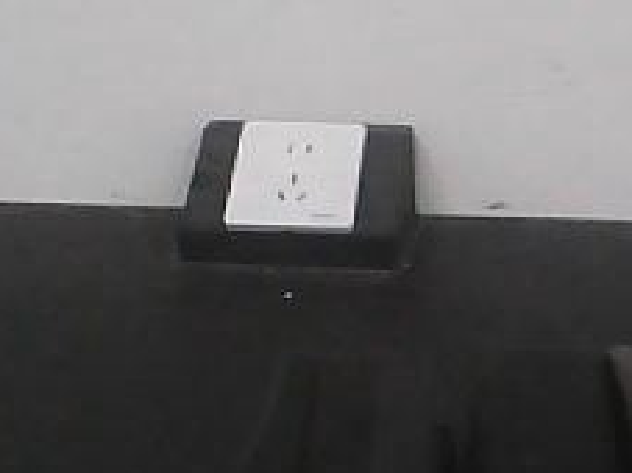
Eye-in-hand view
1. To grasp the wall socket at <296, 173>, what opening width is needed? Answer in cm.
My estimate is 8.4 cm.
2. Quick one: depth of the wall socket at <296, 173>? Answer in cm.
89.7 cm, roughly.
